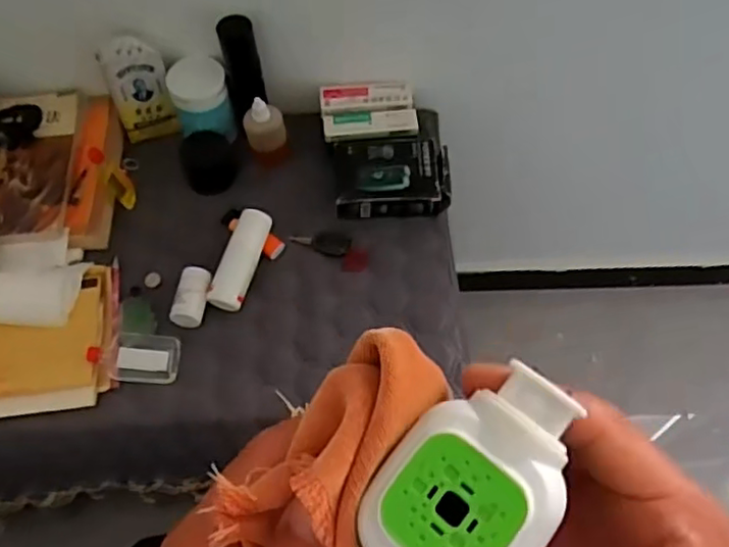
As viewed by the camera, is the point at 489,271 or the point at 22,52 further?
the point at 489,271

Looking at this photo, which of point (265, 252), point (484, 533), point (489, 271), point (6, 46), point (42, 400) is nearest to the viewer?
point (484, 533)

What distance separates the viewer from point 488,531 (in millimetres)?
190

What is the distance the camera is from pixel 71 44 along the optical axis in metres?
1.006

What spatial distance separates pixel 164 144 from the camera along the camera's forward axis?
872mm

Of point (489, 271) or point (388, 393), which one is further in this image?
point (489, 271)

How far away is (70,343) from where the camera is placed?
2.308 feet

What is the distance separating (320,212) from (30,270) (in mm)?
329

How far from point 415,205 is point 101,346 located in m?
0.382

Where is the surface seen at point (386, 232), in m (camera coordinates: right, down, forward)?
(0.026, -0.049, 0.783)

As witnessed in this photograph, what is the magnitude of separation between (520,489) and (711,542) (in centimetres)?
6.9

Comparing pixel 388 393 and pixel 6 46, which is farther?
pixel 6 46

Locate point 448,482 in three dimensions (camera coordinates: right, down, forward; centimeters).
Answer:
(2.5, 6.2, 19.6)

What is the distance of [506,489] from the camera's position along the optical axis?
0.192 meters

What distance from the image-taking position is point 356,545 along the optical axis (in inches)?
8.03

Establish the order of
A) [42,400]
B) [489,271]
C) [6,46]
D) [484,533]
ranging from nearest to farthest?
[484,533] → [42,400] → [6,46] → [489,271]

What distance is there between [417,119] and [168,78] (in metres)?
0.305

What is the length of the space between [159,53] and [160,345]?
0.342m

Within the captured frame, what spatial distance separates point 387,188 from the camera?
0.774 meters

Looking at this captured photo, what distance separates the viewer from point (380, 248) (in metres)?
0.772

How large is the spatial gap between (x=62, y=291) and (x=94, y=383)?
112 mm

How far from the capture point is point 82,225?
773mm

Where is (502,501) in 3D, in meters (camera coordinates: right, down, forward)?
(0.040, 0.066, 0.191)
